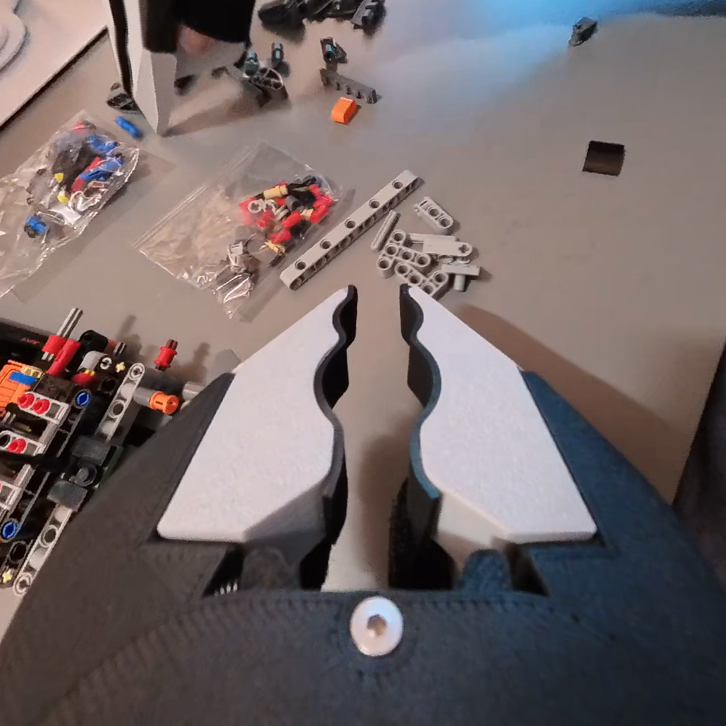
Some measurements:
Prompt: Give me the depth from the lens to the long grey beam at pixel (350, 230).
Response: 8.0 inches

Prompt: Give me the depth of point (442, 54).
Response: 9.4 inches

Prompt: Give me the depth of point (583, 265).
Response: 7.2 inches

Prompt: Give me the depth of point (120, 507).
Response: 2.8 inches

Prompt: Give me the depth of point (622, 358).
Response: 6.7 inches

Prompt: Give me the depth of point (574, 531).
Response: 2.5 inches

